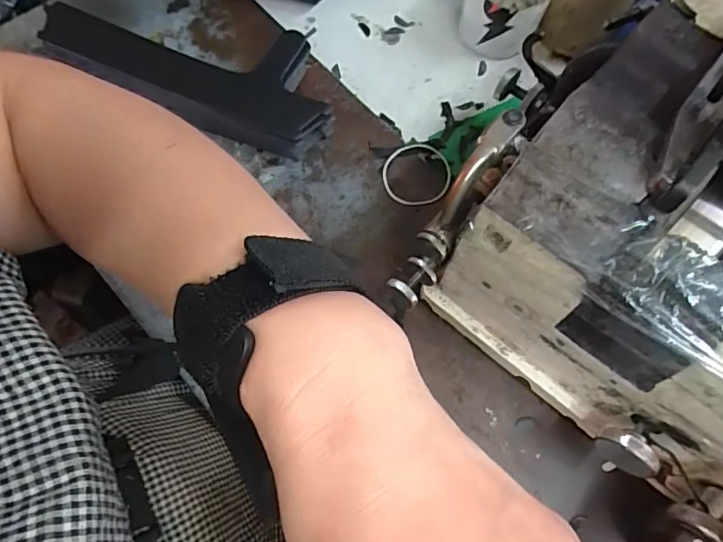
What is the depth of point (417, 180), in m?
0.406
